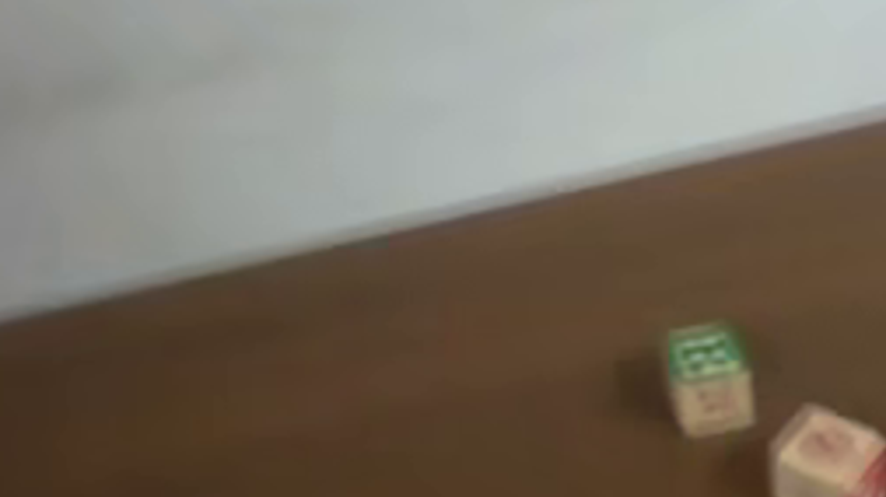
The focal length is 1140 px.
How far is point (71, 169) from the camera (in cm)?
60.0
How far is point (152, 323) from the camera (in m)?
0.613
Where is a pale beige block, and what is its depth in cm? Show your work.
Location: (831, 453)
Endpoints: (771, 447), (883, 496)
Span in pixels = √((883 − 771)² + (496 − 447)²) = 122 px
Actual span ≈ 4.4 cm
Distance from the camera = focal length × actual span ÷ span in pixels = 1140 × 4.4 ÷ 122 = 41.1 cm
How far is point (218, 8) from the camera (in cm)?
56.2
